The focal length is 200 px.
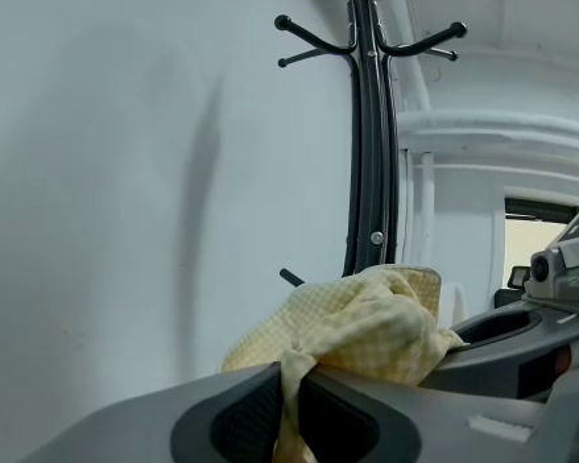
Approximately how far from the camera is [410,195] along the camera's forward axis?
1369 millimetres

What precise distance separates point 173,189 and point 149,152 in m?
0.091

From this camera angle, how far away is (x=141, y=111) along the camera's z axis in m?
0.330

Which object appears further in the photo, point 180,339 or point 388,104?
point 180,339

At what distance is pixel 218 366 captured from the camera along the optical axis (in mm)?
465

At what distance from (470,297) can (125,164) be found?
205.5 centimetres

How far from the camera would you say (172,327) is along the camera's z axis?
37.5 cm

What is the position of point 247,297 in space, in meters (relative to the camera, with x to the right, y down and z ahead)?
(-0.129, 0.198, 0.572)

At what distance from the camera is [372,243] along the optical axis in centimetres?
19.0

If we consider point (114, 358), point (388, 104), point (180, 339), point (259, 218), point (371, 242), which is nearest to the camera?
point (371, 242)

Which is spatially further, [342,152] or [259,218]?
[342,152]

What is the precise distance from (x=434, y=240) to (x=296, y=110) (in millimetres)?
1444

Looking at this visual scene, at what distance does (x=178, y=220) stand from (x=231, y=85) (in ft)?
1.388

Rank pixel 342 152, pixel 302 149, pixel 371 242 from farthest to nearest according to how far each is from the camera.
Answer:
pixel 342 152 → pixel 302 149 → pixel 371 242

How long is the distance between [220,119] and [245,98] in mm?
138

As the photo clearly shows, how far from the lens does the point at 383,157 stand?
205 millimetres

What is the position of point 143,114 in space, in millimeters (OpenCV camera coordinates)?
(-292, -252, 334)

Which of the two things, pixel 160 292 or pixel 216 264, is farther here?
pixel 216 264

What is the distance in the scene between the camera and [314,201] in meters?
0.914

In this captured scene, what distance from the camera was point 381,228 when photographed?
0.194 meters

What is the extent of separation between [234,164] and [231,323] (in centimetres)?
45.1

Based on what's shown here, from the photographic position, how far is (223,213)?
1.673ft

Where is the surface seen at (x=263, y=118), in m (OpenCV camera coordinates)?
(-0.084, -0.377, 0.631)
